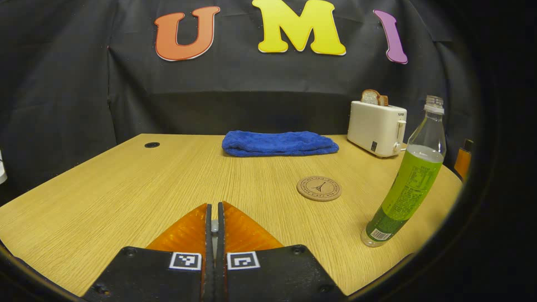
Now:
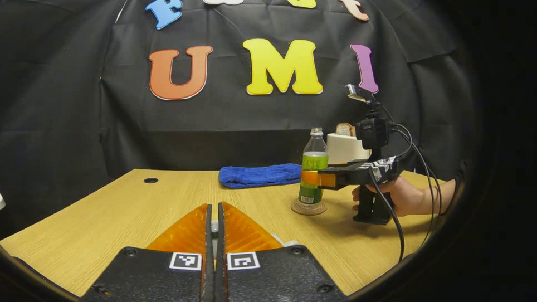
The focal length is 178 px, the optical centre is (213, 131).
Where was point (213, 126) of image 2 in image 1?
[221, 87]
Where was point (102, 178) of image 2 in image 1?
[111, 145]
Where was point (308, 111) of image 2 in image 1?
[330, 73]
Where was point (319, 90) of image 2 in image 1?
[341, 51]
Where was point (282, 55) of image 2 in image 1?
[297, 14]
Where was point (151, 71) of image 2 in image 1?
[157, 34]
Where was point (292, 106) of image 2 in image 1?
[311, 66]
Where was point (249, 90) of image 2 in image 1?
[261, 48]
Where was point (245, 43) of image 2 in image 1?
[255, 1]
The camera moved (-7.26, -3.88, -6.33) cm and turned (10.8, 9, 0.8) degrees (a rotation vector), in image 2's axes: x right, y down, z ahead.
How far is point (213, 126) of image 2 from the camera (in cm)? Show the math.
Match in image 1: (221, 87)
Lens distortion: too large to triangulate
Estimated depth ≈ 71.8 cm
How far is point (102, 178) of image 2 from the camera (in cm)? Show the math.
Match in image 1: (111, 145)
Lens distortion: too large to triangulate
Estimated depth ≈ 74.7 cm
